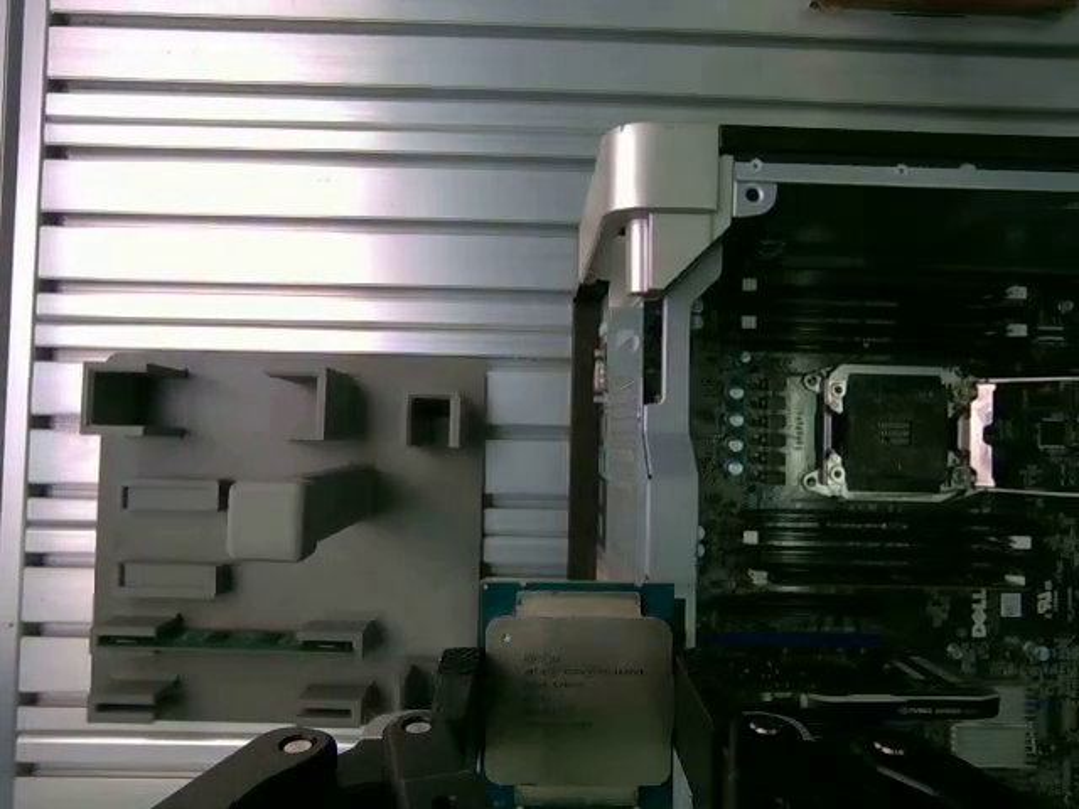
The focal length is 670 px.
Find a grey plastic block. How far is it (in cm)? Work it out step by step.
Position in the image: (144, 580)
Edges: (118, 578), (229, 583)
Size in the image = √((229 - 118)² + (583 - 578)²) = 111 px
Actual size ≈ 6.0 cm
Distance = focal length · actual size / size in the image = 670 · 6.0 / 111 = 36.2 cm
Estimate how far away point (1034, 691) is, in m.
0.37
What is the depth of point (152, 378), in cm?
38.1
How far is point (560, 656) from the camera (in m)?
0.15
